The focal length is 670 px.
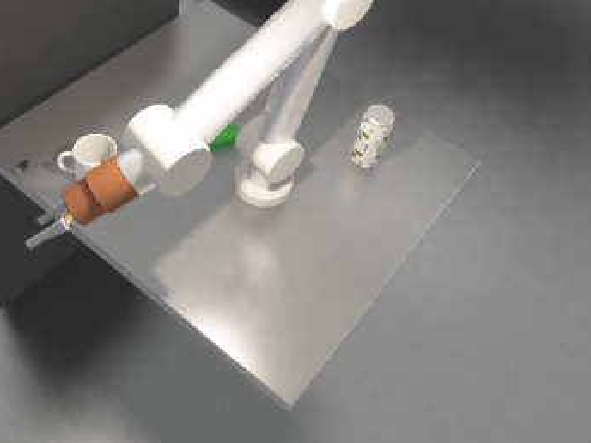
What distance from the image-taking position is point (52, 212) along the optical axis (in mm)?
1064

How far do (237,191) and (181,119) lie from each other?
1.452 ft

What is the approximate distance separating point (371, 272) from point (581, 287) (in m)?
1.487

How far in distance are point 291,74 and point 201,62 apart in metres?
0.535

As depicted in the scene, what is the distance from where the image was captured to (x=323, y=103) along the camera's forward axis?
1.650m

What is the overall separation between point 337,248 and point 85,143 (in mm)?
570

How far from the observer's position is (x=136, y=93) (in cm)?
156.6

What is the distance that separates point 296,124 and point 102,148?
42.5 cm

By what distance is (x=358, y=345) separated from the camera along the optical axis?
7.459ft

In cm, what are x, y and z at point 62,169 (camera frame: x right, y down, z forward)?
(-48.7, -10.9, 136.3)

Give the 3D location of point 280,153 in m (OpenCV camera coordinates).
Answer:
(-0.029, -0.135, 1.310)

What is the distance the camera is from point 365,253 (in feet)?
4.627

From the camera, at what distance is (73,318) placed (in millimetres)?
2147

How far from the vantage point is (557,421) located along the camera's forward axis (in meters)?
2.248

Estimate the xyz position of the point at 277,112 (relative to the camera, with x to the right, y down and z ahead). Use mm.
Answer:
(-34, -210, 1265)

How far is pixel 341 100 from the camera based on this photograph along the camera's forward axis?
1668mm

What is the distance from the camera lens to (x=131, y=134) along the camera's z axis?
994mm
